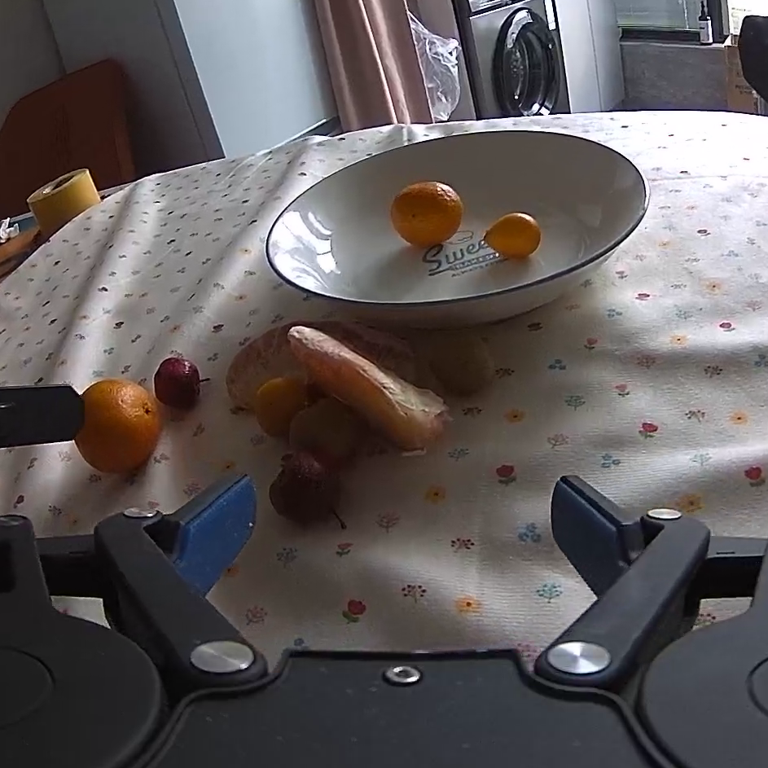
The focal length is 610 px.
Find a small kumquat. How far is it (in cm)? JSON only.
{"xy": [280, 402], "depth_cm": 23.9}
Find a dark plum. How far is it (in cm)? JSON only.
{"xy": [305, 486], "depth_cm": 20.1}
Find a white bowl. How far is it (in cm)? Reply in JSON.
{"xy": [620, 182], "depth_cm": 30.6}
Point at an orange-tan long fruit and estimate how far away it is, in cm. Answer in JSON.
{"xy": [369, 385], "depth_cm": 21.2}
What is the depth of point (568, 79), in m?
2.072
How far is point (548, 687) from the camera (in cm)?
5.3
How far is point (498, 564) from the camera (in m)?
0.179
